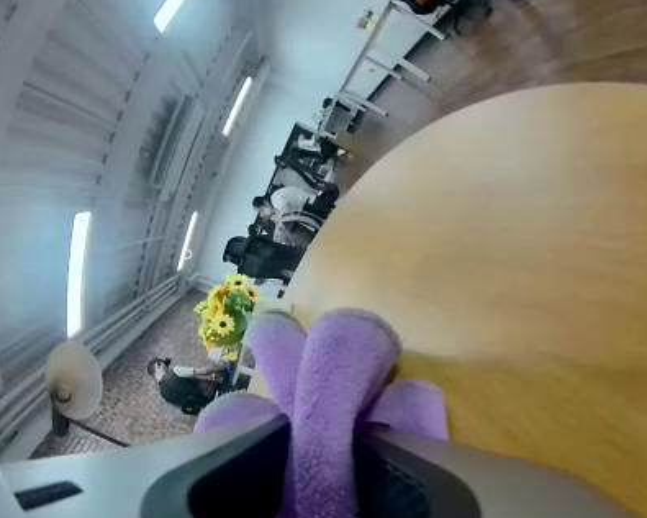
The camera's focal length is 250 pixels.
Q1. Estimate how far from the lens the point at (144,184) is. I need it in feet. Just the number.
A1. 10.5

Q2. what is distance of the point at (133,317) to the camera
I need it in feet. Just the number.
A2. 11.3

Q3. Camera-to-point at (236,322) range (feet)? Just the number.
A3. 1.4

